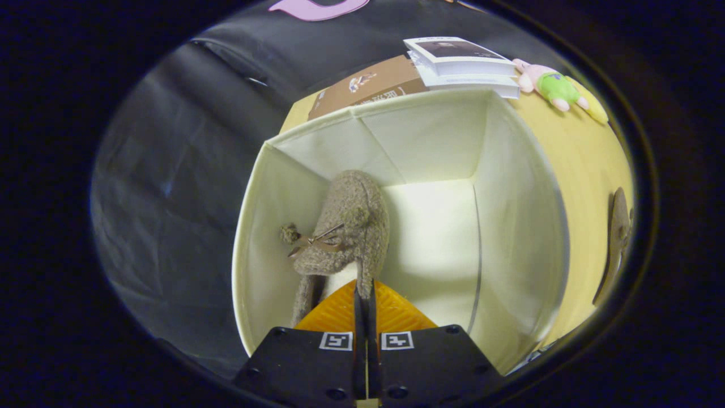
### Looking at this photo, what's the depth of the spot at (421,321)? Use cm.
8.2 centimetres

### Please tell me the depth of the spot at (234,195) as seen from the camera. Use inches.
19.8 inches

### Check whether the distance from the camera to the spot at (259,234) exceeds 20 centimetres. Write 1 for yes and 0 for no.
0

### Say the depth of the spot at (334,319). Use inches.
3.4 inches

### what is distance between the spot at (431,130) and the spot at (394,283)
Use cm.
20.3 centimetres

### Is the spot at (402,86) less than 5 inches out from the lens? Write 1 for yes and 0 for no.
0

